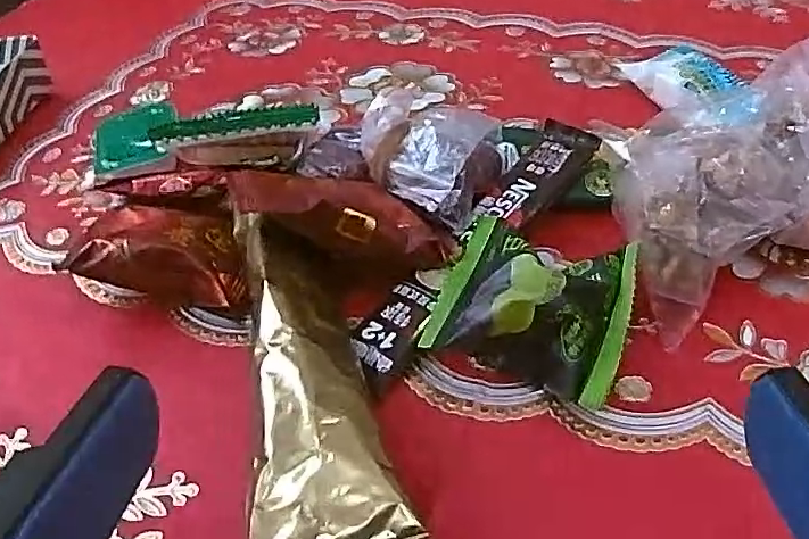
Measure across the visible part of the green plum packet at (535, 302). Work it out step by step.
True size ≈ 6.2 cm
Endpoints: (448, 276), (627, 331)
Size in the image = √((627 - 448)² + (331 - 276)²) = 187 px
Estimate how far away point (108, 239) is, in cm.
23.7
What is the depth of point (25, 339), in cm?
23.4
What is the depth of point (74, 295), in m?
0.254
